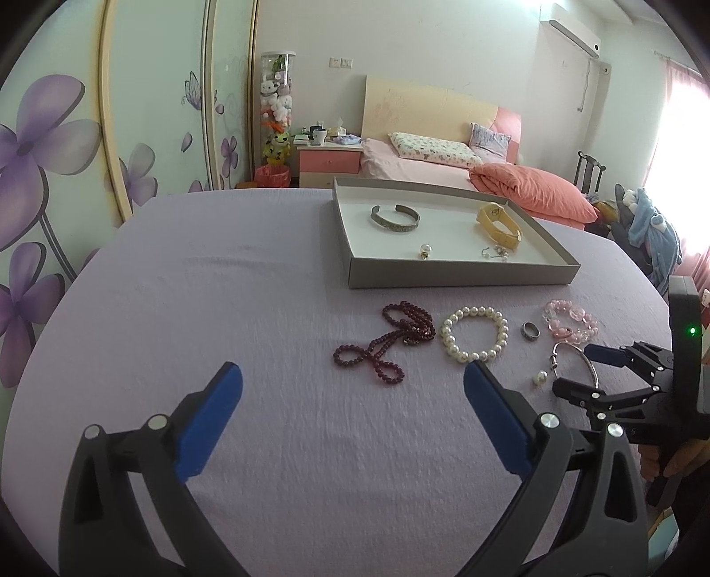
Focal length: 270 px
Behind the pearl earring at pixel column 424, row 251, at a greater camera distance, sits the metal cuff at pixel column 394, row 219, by 6.4 centimetres.
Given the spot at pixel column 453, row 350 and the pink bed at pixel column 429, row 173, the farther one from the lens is the pink bed at pixel column 429, row 173.
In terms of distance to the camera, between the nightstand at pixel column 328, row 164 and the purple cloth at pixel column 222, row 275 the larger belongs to the nightstand.
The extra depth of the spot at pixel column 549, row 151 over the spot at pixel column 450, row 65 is 50.0 centimetres.
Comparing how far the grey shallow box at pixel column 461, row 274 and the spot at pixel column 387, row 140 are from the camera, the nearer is the grey shallow box at pixel column 461, row 274.
